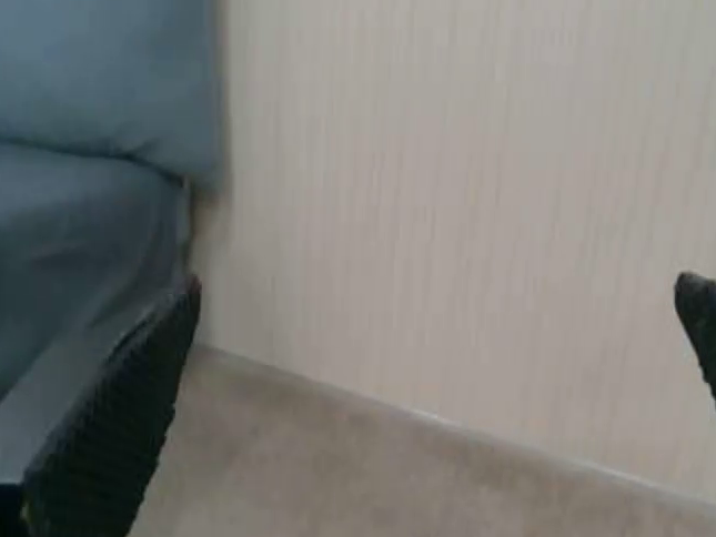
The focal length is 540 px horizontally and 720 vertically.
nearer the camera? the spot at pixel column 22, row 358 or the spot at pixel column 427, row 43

spot at pixel column 22, row 358

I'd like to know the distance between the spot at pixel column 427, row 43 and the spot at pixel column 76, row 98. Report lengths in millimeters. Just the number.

580

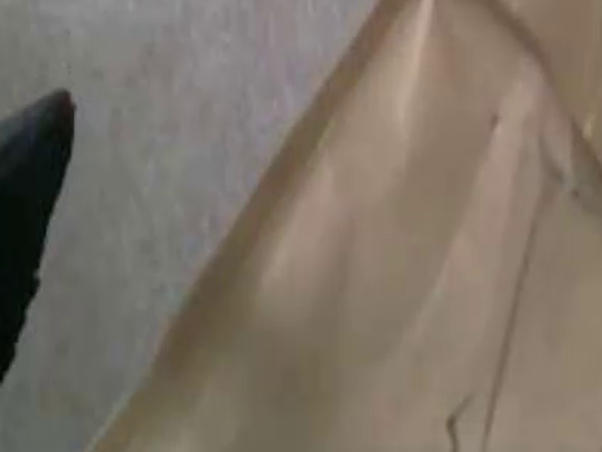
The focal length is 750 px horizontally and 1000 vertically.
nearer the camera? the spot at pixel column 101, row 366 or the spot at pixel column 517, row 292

spot at pixel column 517, row 292

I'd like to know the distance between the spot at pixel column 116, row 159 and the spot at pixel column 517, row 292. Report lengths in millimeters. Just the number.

117

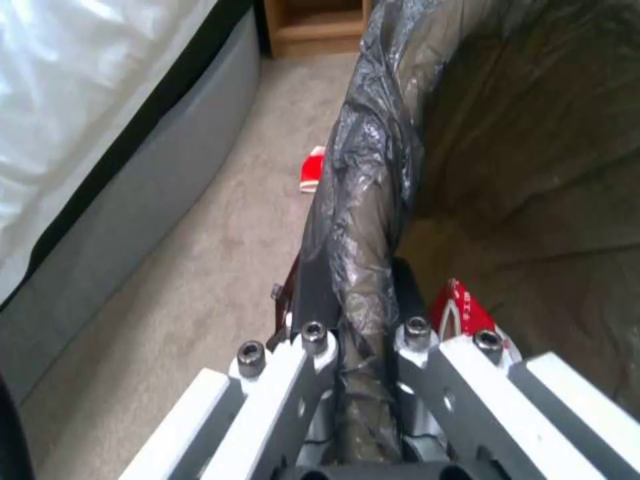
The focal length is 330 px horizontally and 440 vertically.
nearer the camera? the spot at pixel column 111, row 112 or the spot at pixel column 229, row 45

spot at pixel column 111, row 112

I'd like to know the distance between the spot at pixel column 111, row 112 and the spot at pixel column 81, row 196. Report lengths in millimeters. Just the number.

123

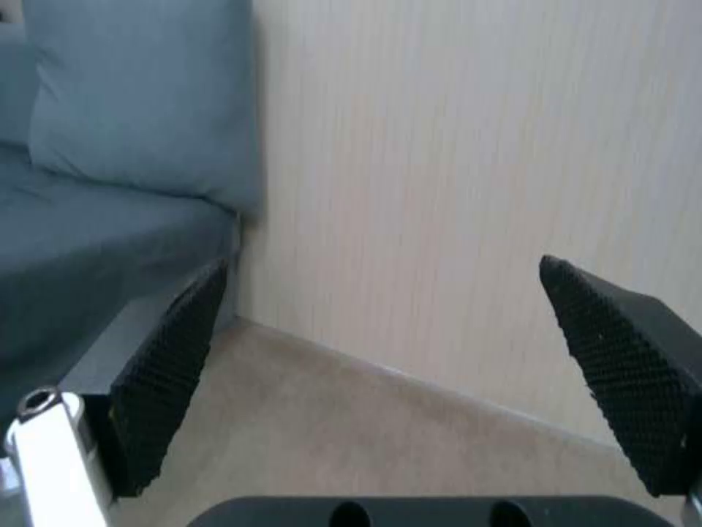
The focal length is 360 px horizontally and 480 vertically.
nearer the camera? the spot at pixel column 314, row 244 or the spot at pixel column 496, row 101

spot at pixel column 496, row 101

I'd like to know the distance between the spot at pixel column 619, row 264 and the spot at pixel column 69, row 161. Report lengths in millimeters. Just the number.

1353

